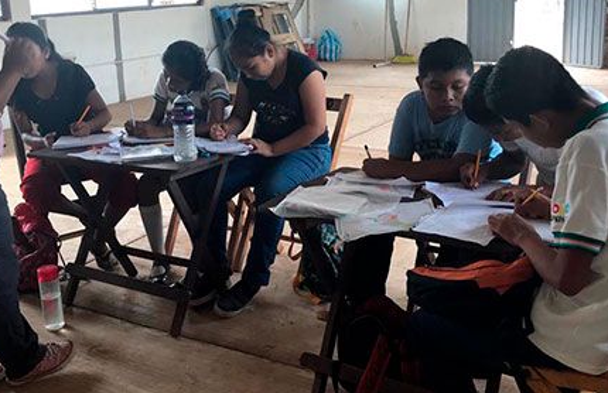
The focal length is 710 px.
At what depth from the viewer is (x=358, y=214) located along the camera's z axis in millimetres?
1885

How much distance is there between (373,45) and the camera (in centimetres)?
1086

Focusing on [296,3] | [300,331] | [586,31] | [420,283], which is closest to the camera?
[420,283]

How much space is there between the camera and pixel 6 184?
4767 mm

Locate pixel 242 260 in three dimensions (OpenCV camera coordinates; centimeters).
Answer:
(-28, 29, 323)

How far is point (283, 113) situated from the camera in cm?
281

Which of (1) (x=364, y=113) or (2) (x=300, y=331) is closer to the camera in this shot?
(2) (x=300, y=331)

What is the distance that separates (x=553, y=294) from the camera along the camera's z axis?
4.88 ft

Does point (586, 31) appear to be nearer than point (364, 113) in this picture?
No

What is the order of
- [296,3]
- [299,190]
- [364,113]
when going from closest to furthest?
1. [299,190]
2. [364,113]
3. [296,3]

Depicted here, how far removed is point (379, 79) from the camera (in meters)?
8.79

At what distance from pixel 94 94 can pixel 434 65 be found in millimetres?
1589

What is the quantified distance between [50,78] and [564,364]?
2.38 m

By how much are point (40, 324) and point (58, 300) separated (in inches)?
5.3

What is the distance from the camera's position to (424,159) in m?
2.41

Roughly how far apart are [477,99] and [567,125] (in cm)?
45

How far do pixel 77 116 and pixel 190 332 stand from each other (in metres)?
1.12

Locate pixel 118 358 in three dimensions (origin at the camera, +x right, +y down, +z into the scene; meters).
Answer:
(-0.63, 0.55, 2.45)

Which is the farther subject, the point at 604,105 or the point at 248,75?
the point at 248,75

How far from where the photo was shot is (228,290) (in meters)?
2.75

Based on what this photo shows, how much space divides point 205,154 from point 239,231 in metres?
0.70

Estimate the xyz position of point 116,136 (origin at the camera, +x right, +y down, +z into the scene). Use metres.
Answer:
(-0.78, -0.25, 2.96)

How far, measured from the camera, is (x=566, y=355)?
1.48 m
